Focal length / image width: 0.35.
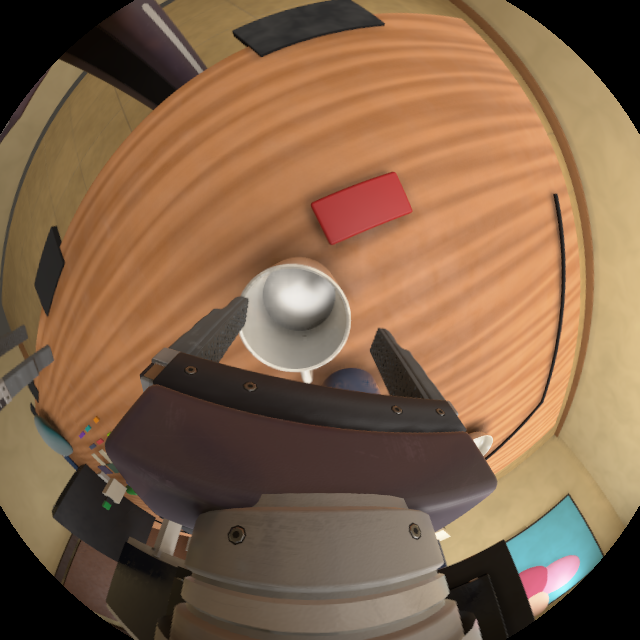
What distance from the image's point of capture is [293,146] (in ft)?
0.745

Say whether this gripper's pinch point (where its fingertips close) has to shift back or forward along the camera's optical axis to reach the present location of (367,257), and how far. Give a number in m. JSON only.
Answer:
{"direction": "forward", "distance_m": 0.099}

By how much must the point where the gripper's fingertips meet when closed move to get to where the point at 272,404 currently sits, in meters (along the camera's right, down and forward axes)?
(-0.007, 0.020, -0.125)

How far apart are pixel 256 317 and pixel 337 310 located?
9.8 cm

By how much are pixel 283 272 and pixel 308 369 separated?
5.18 inches

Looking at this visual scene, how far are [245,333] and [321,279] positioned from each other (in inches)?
4.90

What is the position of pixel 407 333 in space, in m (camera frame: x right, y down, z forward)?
(0.135, 0.021, 0.326)

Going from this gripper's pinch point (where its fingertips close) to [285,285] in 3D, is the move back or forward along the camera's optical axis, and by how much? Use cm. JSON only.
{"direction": "forward", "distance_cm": 10.3}

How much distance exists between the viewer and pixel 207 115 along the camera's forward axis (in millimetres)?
196

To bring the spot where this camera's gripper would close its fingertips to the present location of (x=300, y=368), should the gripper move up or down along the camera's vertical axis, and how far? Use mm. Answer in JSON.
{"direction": "down", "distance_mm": 45}

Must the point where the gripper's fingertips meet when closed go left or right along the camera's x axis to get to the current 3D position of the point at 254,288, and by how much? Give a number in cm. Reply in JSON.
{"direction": "left", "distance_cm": 6.2}

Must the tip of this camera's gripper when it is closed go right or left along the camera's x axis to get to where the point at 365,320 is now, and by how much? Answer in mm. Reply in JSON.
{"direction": "right", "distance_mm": 72}

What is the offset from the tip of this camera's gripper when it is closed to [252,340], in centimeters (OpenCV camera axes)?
(-6.4, 1.7, 4.0)

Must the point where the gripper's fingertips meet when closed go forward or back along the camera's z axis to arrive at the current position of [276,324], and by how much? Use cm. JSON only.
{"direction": "forward", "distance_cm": 11.8}

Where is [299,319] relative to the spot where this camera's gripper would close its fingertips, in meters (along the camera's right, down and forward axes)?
(-0.021, -0.006, 0.121)

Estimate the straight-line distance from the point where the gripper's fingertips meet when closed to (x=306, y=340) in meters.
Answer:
0.100

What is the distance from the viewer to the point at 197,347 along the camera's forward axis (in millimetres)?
93

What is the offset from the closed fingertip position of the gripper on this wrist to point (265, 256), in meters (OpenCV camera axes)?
(-0.065, -0.089, 0.094)

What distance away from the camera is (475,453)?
0.171 ft

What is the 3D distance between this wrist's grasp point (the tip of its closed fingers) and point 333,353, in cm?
4.9
